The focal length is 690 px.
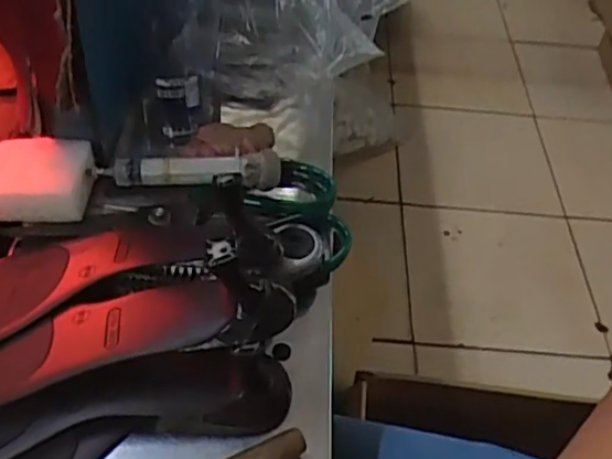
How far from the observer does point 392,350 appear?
140.2cm

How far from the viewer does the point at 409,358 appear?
1409 mm

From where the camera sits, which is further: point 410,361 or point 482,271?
point 482,271

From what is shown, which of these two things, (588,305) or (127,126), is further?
(588,305)

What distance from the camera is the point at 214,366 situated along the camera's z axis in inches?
13.18

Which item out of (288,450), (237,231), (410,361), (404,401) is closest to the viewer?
(288,450)

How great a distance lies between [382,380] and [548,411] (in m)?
0.253

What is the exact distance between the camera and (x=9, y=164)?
0.439 m

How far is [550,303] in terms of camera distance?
1691 millimetres

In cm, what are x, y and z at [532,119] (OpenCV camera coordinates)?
(68.6, -33.3, 210.5)

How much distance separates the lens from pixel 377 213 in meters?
1.668

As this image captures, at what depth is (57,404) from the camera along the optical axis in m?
0.328

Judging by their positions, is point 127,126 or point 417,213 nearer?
point 127,126

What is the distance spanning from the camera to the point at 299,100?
0.550 meters

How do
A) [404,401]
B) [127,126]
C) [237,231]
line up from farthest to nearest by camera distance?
1. [404,401]
2. [127,126]
3. [237,231]

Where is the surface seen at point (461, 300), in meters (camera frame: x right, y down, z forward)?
(0.363, 0.166, 1.620)

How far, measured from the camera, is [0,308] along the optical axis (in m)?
0.380

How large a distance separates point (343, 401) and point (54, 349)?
2.322 ft

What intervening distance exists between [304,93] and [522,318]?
1.260 metres

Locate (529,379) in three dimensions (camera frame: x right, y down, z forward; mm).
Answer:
(467, 312, 1452)

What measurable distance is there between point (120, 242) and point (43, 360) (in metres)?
0.087

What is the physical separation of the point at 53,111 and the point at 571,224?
1.552 metres
